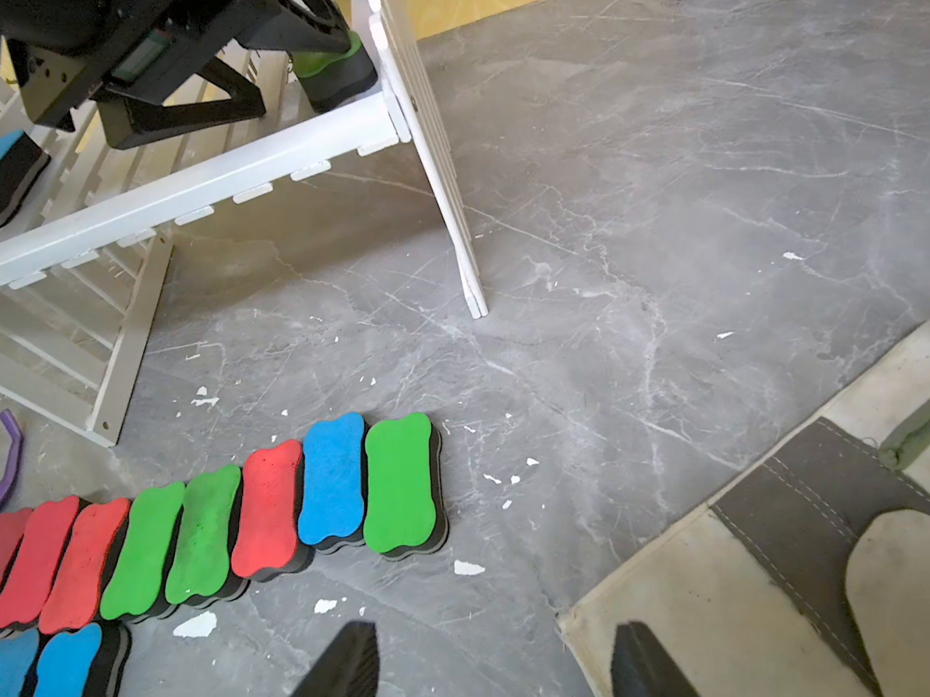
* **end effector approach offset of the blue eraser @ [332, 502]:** 0.141 m
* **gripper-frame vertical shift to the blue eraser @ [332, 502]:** 0.088 m down
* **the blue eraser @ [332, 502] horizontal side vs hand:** left
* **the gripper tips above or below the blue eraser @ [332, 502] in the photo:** below
